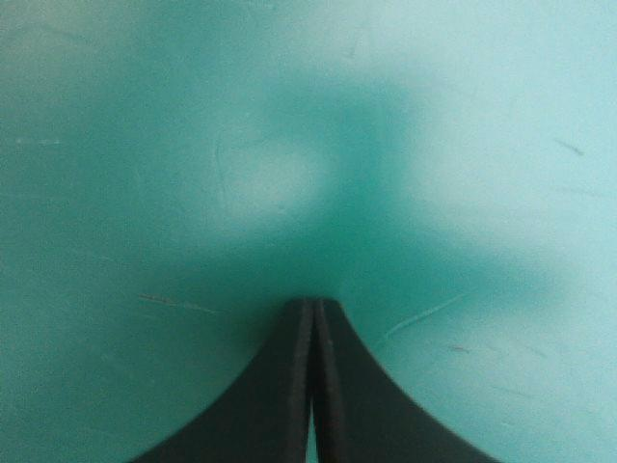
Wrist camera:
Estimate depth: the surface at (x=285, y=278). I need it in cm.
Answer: 11.4 cm
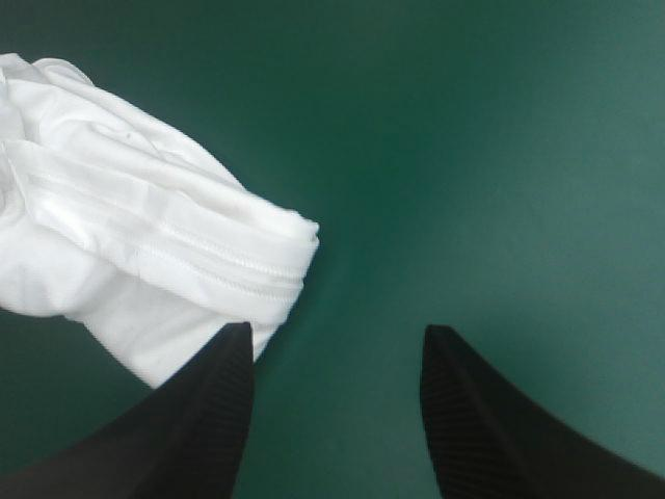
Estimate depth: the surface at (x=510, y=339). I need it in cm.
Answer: 25.6 cm
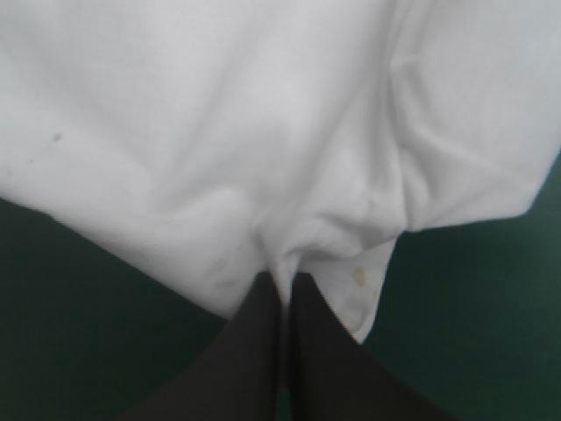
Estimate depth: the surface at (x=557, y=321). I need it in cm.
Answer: 12.3 cm
